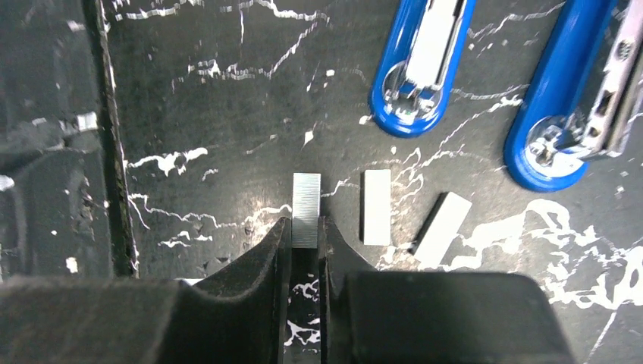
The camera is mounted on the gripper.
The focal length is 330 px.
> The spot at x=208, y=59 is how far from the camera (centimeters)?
Roughly 17.0 centimeters from the viewpoint.
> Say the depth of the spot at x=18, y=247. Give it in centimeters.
Estimated at 17.1 centimeters.
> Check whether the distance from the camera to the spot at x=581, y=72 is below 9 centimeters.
no
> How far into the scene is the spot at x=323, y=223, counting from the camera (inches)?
Depth: 5.2 inches.
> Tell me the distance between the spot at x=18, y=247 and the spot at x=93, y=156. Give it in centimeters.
That's roughly 6.2 centimeters.
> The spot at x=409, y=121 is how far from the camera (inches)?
About 6.2 inches from the camera.
